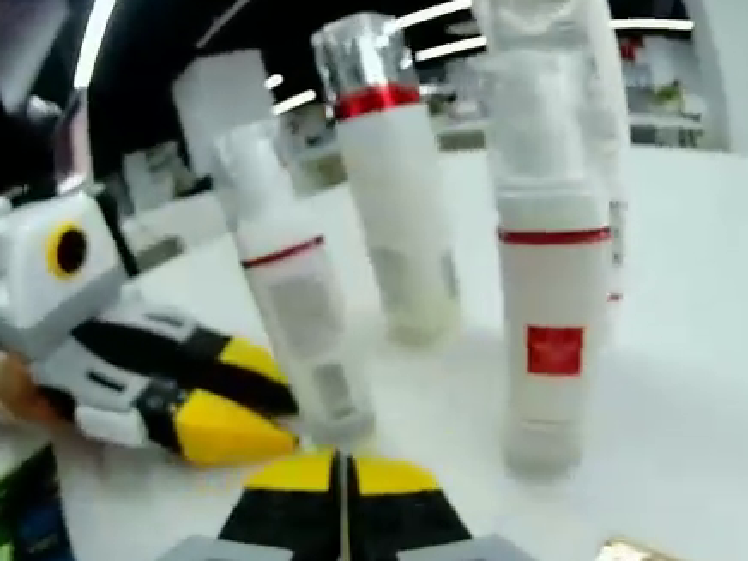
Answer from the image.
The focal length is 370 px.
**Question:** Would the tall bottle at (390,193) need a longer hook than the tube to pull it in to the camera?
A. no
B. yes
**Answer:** B

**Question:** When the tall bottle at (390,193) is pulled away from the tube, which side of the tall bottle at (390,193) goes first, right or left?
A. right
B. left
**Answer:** B

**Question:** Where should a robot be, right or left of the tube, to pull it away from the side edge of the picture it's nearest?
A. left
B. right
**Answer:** A

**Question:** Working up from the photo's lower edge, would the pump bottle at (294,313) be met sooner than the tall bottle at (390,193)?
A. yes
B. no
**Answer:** A

